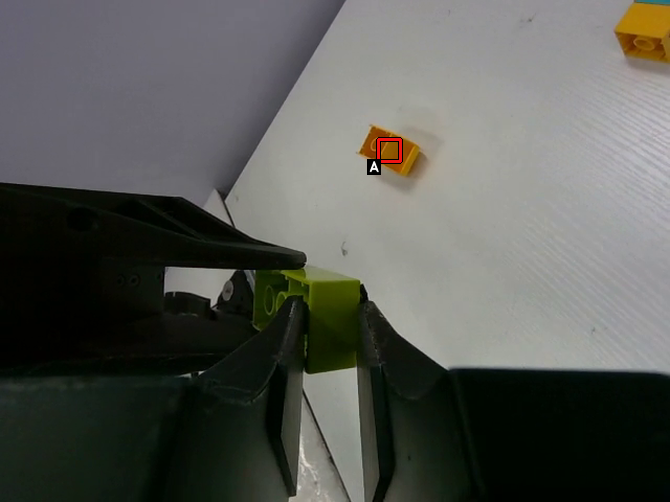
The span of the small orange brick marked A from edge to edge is 3cm.
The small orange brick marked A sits 38cm from the camera.
